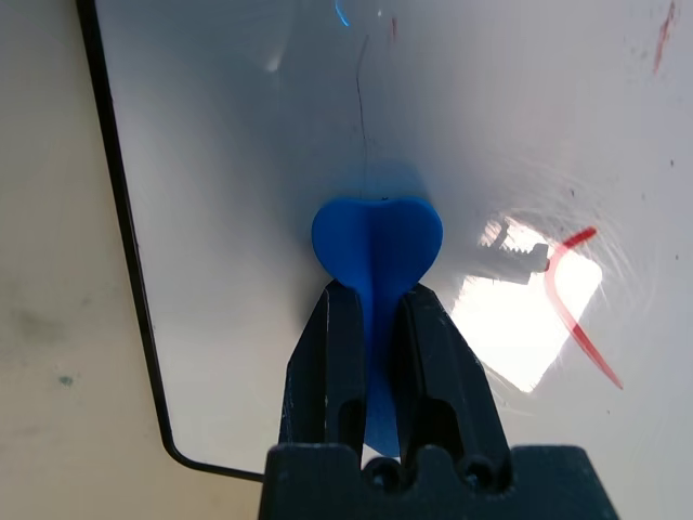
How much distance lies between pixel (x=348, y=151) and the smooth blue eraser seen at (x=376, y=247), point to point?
3.0 cm

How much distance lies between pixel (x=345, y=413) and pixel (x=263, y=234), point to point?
7.0 cm

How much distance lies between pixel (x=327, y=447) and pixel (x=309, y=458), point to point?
0.3 cm

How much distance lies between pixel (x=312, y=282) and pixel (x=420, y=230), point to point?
4.5 cm

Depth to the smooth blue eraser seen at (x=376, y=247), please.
11.1 cm

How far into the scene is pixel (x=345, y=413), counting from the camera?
7.9 cm

